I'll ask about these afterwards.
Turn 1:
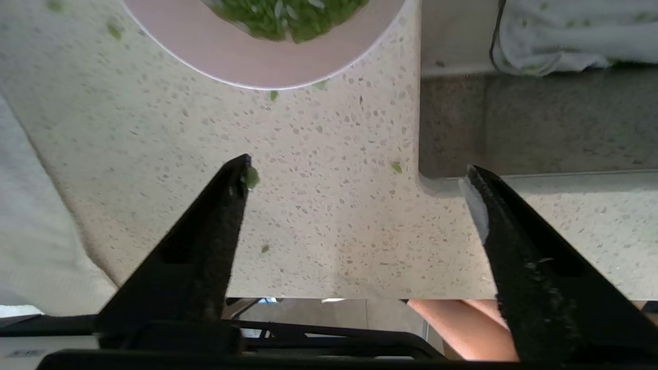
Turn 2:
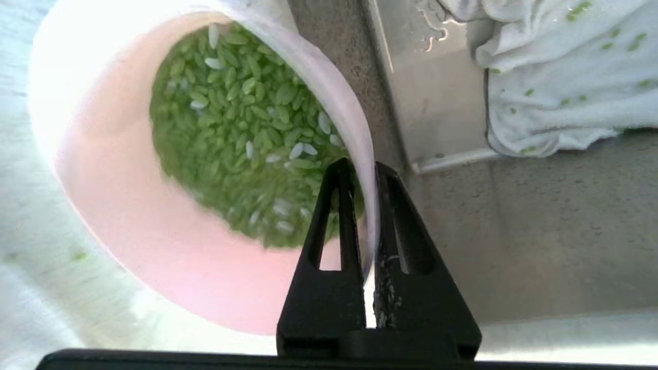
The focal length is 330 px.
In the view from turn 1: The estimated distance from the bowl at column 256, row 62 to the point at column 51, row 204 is 228 mm.
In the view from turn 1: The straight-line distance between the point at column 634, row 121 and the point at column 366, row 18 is 235 mm.
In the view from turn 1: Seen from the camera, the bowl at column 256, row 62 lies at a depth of 163 mm.
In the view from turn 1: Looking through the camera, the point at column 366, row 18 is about 148 mm away.
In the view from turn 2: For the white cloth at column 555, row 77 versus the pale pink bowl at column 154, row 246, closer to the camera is the pale pink bowl.
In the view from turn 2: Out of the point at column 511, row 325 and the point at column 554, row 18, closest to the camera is the point at column 511, row 325.
